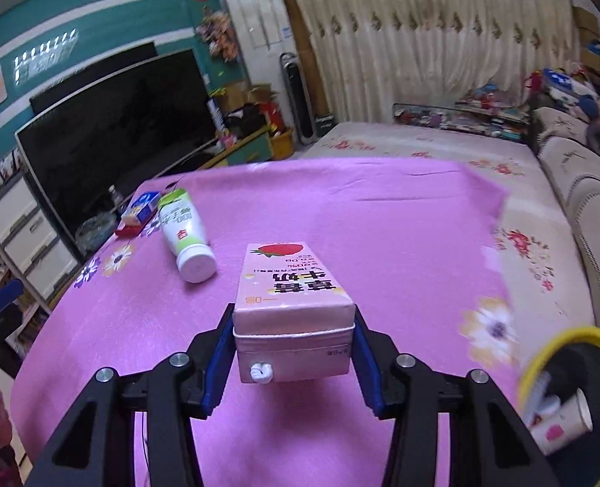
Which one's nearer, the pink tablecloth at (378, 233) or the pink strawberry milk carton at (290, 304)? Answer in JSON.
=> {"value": "pink strawberry milk carton"}
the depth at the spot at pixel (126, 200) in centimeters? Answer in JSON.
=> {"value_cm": 141.5}
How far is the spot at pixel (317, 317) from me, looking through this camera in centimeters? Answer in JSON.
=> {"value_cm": 9.4}
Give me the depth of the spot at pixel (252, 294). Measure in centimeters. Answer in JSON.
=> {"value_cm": 10.4}
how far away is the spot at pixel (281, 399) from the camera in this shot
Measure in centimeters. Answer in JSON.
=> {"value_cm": 15.7}
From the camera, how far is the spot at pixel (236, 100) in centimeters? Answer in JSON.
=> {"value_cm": 187.1}
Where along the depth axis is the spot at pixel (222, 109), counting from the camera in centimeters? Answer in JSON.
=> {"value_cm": 187.6}
